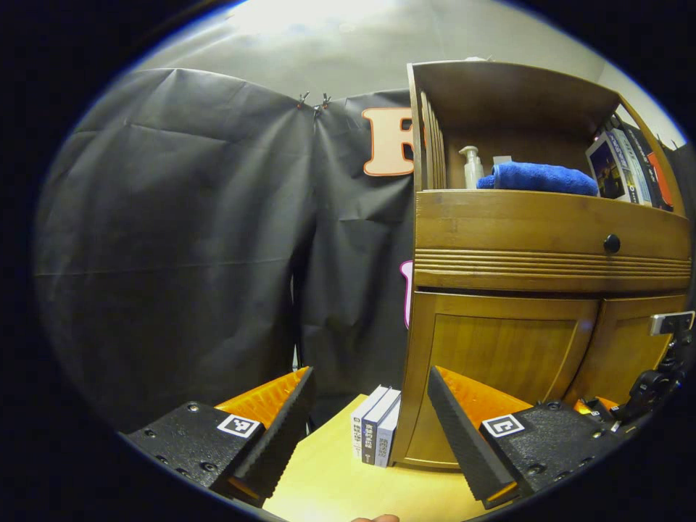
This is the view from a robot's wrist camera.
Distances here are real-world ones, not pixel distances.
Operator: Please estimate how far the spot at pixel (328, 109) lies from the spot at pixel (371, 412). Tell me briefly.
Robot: It's about 1125 mm.
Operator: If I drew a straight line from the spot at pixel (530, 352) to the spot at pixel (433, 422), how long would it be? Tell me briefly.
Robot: They're about 212 mm apart.
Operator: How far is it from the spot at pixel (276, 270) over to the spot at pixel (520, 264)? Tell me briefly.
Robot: Looks like 521 mm.
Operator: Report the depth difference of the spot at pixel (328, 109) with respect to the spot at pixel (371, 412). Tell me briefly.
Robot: Estimated 375 mm.
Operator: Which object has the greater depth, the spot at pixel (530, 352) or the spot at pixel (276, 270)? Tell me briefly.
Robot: The spot at pixel (276, 270) lies farther out.
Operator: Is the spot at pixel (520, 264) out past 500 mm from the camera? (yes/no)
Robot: No
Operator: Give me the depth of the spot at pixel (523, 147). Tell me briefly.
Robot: Roughly 445 mm from the viewpoint.
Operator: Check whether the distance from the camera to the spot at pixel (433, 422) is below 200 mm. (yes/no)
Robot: No
